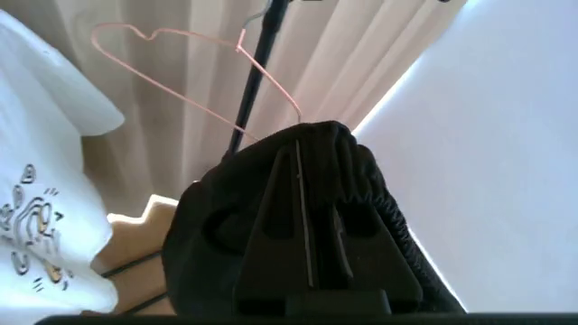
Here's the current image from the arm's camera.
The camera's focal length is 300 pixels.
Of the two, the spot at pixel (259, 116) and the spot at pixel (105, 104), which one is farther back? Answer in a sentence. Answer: Of the spot at pixel (259, 116) and the spot at pixel (105, 104), the one with the larger depth is the spot at pixel (259, 116).
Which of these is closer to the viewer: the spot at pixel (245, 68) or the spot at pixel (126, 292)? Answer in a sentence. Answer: When the spot at pixel (245, 68) and the spot at pixel (126, 292) are compared by distance to the camera, the closer is the spot at pixel (245, 68).
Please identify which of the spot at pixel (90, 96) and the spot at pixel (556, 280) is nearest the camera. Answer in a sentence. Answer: Weighing the spot at pixel (90, 96) against the spot at pixel (556, 280) for camera distance, the nearer is the spot at pixel (90, 96).
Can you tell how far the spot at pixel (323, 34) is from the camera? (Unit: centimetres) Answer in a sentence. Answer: The estimated depth of the spot at pixel (323, 34) from the camera is 84.3 cm.
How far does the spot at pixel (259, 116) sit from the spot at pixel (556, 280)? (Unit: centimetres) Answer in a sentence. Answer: The spot at pixel (556, 280) and the spot at pixel (259, 116) sit about 124.9 cm from each other.
